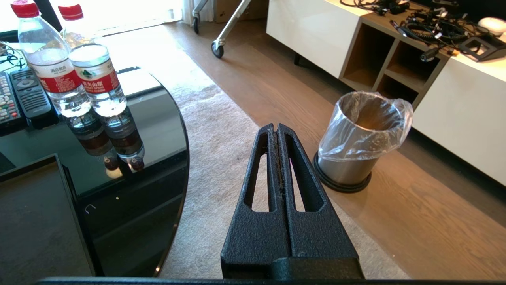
### How long do you think the trash bin is?
A. 364 millimeters
B. 543 millimeters
A

### Would a ruler show the trash bin as wider than 400 millimeters?
A. Yes
B. No
B

### What is the distance between the camera and the trash bin?
A. 775 millimeters
B. 1549 millimeters
C. 3093 millimeters
A

